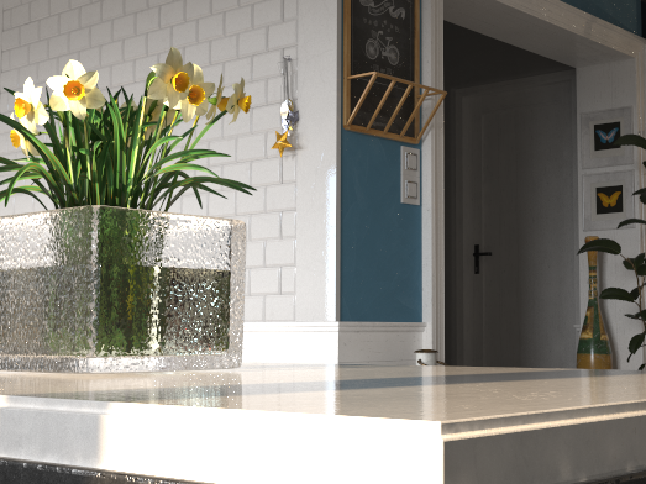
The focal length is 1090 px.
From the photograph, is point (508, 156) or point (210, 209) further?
point (508, 156)

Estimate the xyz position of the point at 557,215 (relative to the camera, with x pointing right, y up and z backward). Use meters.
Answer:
(1.59, 0.18, -7.29)

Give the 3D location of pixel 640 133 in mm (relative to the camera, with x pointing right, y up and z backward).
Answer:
(1940, 662, -6534)

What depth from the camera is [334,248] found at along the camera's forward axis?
4539 millimetres

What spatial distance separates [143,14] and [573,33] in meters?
2.35

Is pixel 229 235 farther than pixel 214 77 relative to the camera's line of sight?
No

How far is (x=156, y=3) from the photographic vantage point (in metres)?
5.48

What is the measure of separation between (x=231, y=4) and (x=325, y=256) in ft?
4.38

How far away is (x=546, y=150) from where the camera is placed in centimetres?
739

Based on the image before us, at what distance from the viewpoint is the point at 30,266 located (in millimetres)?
1205

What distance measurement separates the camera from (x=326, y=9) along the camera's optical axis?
15.3 ft

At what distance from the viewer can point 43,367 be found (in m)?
1.18

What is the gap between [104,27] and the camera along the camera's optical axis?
5.76 metres

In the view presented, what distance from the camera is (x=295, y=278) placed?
4687 millimetres

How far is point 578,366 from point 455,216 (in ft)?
5.84

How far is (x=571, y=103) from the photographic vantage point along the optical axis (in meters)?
7.25

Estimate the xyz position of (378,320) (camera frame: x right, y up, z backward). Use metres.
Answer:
(0.24, -0.34, -4.72)

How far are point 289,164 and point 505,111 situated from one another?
3275 mm

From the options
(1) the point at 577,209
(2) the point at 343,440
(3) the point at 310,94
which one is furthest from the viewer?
(1) the point at 577,209

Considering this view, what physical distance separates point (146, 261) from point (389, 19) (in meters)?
3.85

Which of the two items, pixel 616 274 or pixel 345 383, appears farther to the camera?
pixel 616 274

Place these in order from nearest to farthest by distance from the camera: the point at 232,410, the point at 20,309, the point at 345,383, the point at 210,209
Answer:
the point at 232,410 → the point at 345,383 → the point at 20,309 → the point at 210,209

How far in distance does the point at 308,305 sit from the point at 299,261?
197 millimetres
